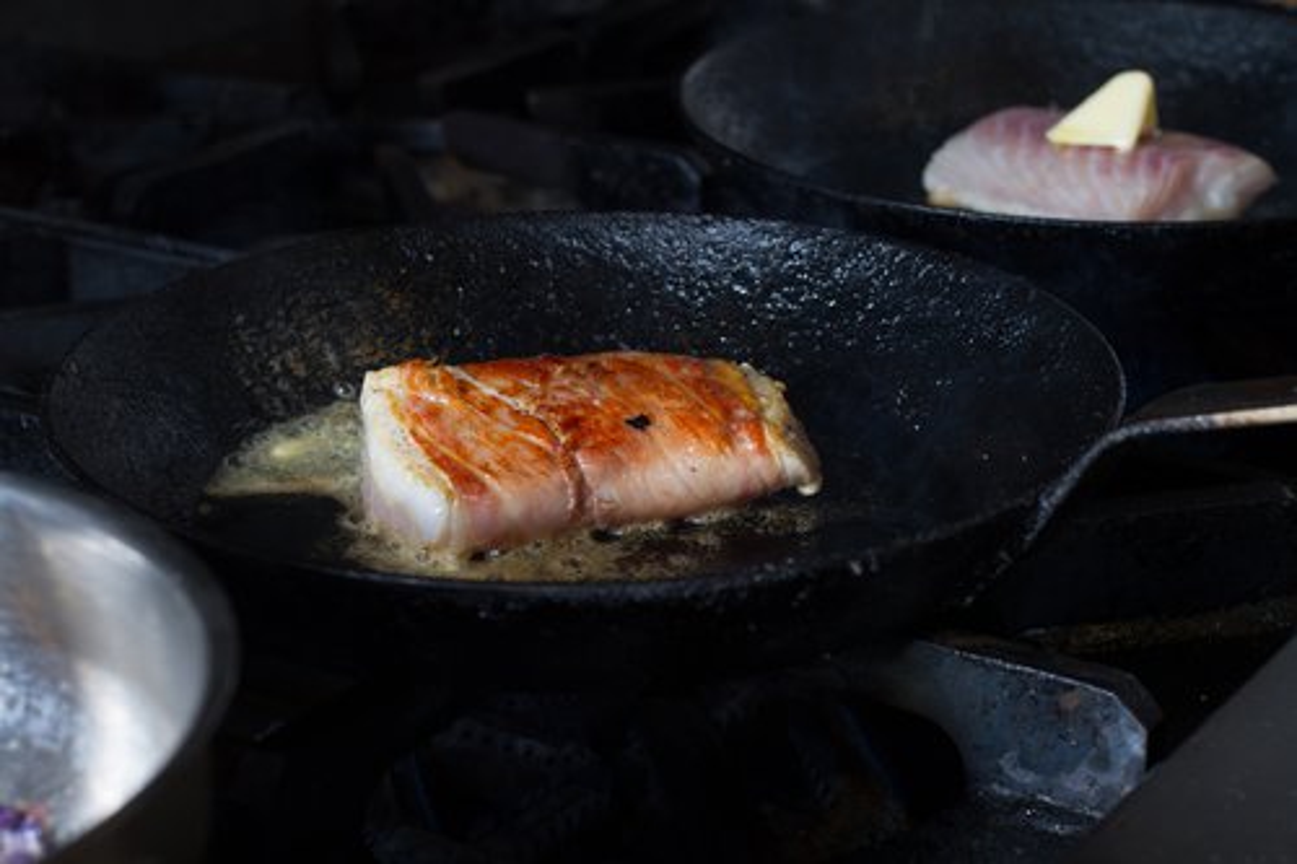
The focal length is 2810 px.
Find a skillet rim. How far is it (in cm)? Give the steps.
Position in the image: (610, 585)
Edges: (50, 444), (1116, 421)
Apparent size = sqrt((1116 - 50)**2 + (444 - 421)**2) = 1066 px
Real size ~ 23.4 cm
Depth = focal length * real size / apparent size = 2810 * 23.4 / 1066 = 61.7 cm
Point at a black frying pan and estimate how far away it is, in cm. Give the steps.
Position in the image: (787, 302)
Edges: (47, 419), (1106, 434)
Apparent size = sqrt((1106 - 47)**2 + (434 - 419)**2) = 1059 px
Real size ~ 28.9 cm
Depth = focal length * real size / apparent size = 2810 * 28.9 / 1059 = 76.7 cm
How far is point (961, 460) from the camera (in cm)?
76.2
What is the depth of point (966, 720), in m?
0.695
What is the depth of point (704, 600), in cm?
62.3
